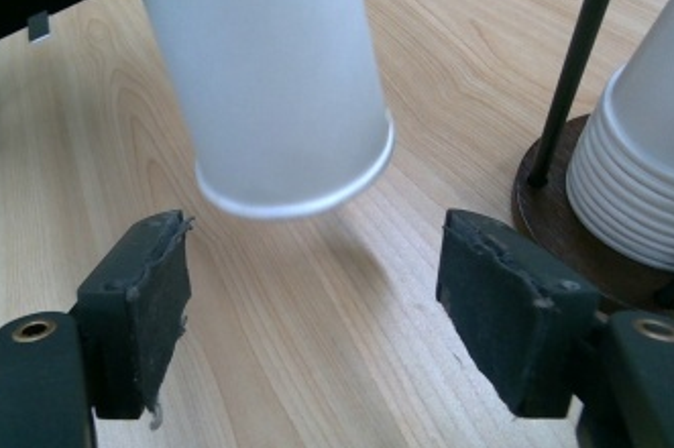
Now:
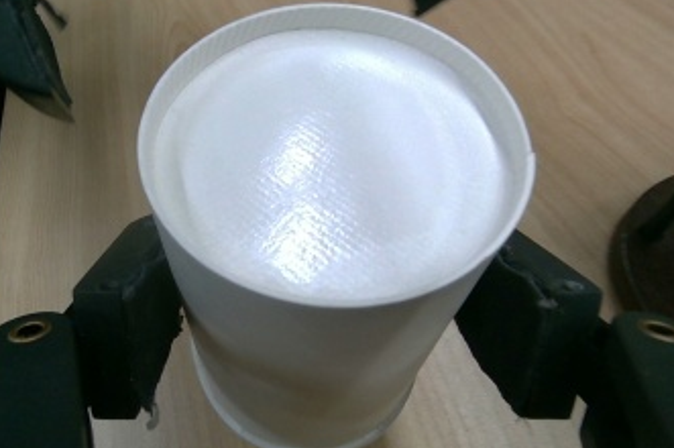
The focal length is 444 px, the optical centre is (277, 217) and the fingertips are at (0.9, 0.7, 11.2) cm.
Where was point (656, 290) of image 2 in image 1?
[547, 227]
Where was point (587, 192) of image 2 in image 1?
[489, 156]
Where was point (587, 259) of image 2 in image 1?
[494, 212]
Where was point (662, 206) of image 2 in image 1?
[540, 143]
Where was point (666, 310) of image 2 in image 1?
[556, 244]
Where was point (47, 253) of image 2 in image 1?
[27, 286]
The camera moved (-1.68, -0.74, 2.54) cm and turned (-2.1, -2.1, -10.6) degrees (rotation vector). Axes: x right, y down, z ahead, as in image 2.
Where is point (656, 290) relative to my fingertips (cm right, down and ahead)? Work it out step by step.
In image 1: (547, 227)
Lens distortion: small
With the camera's turn undone = (547, 227) rotated by (2.1, 2.1, 10.6) degrees = (564, 263)
Shift in x = 564 - 656 = -92 px
Pixels from centre = 564 - 277 = 287 px
Depth = (focal length × move right - pixels from centre × move ahead) / shift = (444 × (-1.68) - 287 × 2.54) / (-92) = (-745.92 - 728.98) / (-92) = -1474.9 / (-92) = 16.0 cm
Right of the camera ≈ 13.8 cm
Down from the camera ≈ 2.7 cm
From the fingertips = (right, down, depth) - fingertips = (13.8, 2.7, 16.0) - (0.9, 0.7, 11.2) = (12.9, 2.0, 4.8) cm
Between the fingers? no
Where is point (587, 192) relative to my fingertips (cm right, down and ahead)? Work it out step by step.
In image 1: (489, 156)
Lens distortion: small
With the camera's turn undone = (489, 156) rotated by (2.1, 2.1, 10.6) degrees = (520, 181)
Shift in x = 520 - 587 = -67 px
Pixels from centre = 520 - 277 = 243 px
Depth = (focal length × move right - pixels from centre × move ahead) / shift = (444 × (-1.68) - 243 × 2.54) / (-67) = (-745.92 - 617.22) / (-67) = -1363.14 / (-67) = 20.3 cm
Right of the camera = (x - centre x) × depth / focal length = (587 - 277) × 20.3 / 444 = 14.2 cm
Down from the camera = (y - centre y) × depth / focal length = (192 - 217) × 20.3 / 444 = -1.1 cm
From the fingertips = (right, down, depth) - fingertips = (14.2, -1.1, 20.3) - (0.9, 0.7, 11.2) = (13.3, -1.8, 9.1) cm
Between the fingers? no
